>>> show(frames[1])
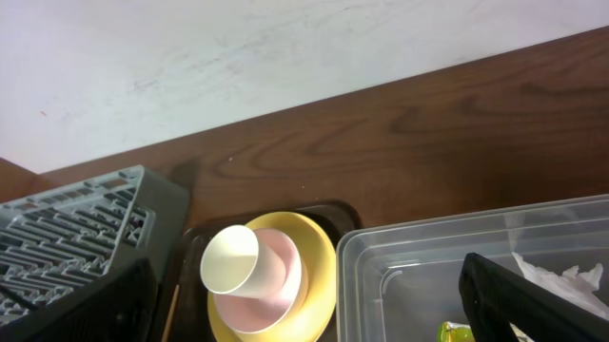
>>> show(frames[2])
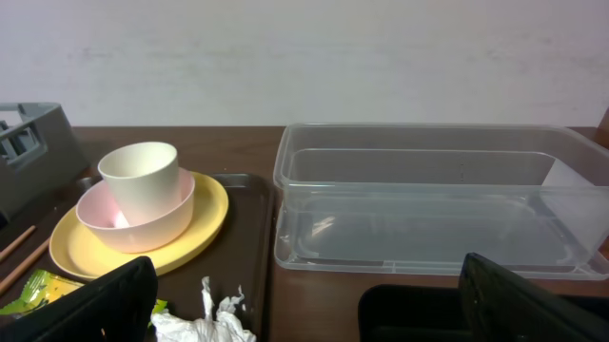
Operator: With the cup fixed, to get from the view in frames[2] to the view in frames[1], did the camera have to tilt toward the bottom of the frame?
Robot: No
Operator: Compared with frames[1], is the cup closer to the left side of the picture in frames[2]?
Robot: Yes
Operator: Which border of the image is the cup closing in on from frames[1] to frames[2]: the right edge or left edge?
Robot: Left edge
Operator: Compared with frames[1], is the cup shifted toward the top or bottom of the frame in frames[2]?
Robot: Top
